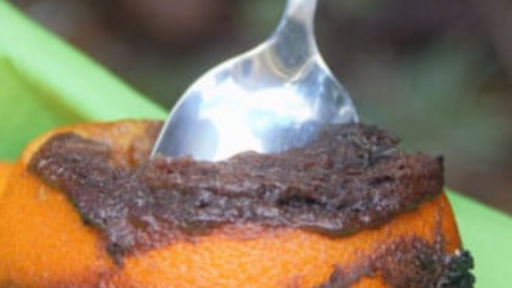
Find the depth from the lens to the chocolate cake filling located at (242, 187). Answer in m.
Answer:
Estimated at 0.374 m.
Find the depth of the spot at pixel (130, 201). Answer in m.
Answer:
Estimated at 0.378 m.
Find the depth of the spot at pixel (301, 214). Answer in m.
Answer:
Estimated at 0.374 m.
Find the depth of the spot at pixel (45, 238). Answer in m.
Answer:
Estimated at 0.386 m.
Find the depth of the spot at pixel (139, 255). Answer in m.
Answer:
Estimated at 0.372 m.
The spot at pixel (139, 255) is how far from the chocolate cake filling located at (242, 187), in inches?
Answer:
Roughly 0.8 in in a straight line.
